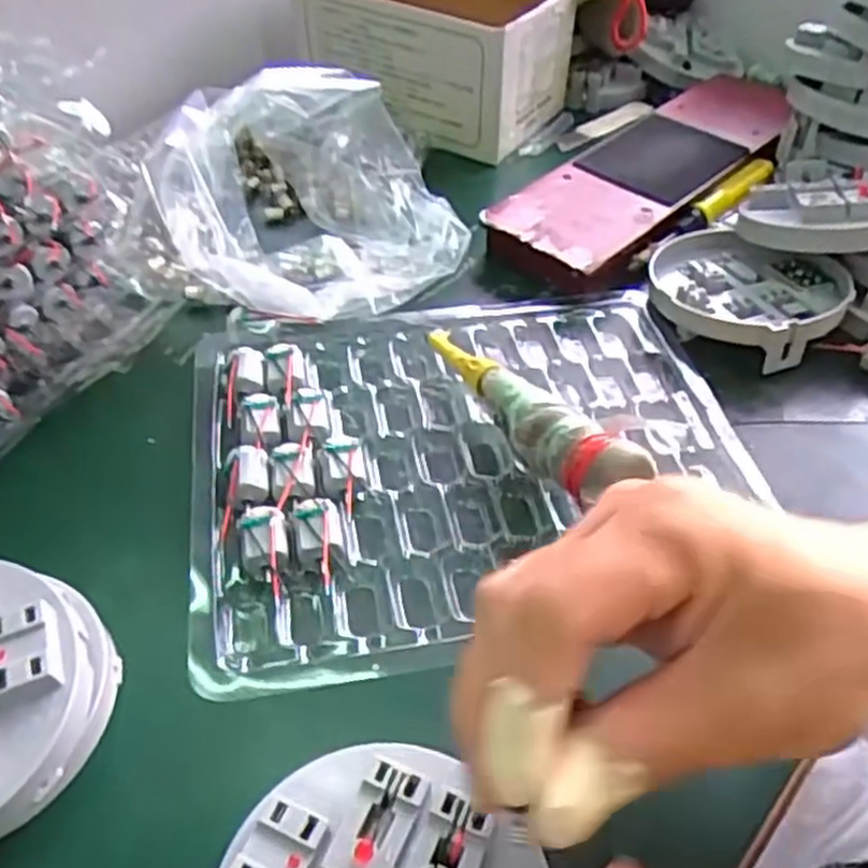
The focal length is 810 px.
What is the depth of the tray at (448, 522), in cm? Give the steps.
Endpoints: (191, 522), (772, 490)
Actual span ≈ 27.7 cm
Apparent span = √((772 − 191)² + (522 − 490)²) = 582 px
Distance from the camera = focal length × actual span / apparent span = 810 × 27.7 / 582 = 38.6 cm
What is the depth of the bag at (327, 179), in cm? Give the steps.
Endpoints: (161, 224), (463, 224)
Actual span ≈ 18.1 cm
Apparent span = 463 − 161 = 302 px
Distance from the camera = focal length × actual span / apparent span = 810 × 18.1 / 302 = 48.5 cm
